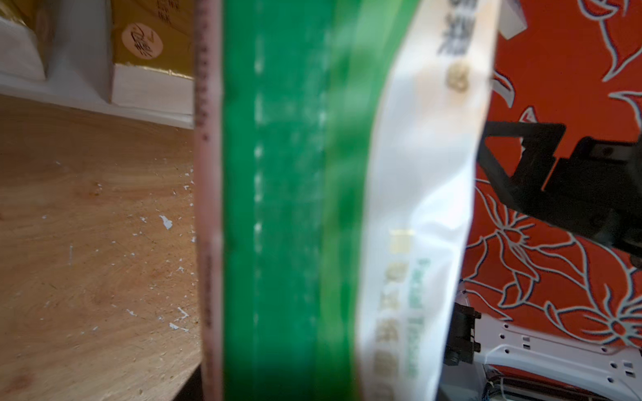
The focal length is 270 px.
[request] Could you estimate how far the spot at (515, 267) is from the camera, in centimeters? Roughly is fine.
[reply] Around 71 centimeters.
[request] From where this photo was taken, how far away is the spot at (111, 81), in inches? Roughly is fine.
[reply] Close to 9 inches.
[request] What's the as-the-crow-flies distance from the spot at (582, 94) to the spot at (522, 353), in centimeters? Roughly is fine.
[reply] It's about 49 centimeters.
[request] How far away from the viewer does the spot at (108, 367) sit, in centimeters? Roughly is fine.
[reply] Somewhere near 28 centimeters.
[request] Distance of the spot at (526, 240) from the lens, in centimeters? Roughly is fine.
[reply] 68 centimeters, roughly.
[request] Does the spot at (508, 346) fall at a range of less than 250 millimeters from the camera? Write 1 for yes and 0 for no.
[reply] 0
